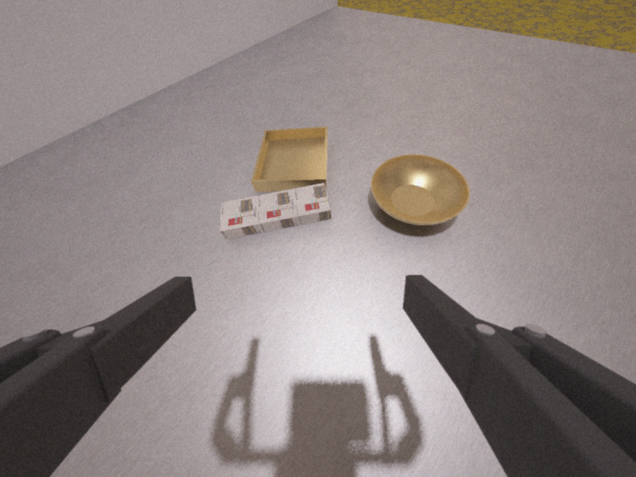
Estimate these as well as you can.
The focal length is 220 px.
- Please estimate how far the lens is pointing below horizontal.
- 58 degrees.
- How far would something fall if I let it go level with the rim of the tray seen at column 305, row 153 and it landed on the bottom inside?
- 1.8 centimetres.
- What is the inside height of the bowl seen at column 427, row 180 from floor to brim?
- 2.9 centimetres.
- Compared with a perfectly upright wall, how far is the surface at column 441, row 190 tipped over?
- 59 degrees.
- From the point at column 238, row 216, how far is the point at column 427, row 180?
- 28.2 centimetres.
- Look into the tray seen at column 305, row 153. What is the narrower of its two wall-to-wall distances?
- 10.9 centimetres.
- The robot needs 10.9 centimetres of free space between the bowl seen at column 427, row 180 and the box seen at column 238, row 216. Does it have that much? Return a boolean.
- False
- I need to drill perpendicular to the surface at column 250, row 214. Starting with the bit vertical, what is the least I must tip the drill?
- 0 degrees.
